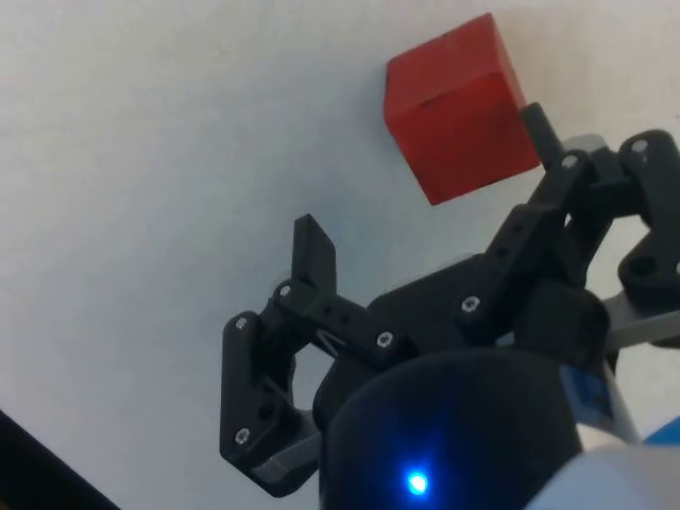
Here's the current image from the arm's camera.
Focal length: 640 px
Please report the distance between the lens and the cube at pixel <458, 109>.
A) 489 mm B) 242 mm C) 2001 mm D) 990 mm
B) 242 mm
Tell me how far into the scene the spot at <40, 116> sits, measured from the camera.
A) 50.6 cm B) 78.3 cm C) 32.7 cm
C) 32.7 cm
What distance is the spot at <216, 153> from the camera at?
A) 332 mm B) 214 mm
A) 332 mm
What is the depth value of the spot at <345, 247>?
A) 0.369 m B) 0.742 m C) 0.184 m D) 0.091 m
A) 0.369 m
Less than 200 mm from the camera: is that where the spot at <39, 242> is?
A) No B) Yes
A) No
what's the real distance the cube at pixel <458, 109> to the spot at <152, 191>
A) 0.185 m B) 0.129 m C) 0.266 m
A) 0.185 m
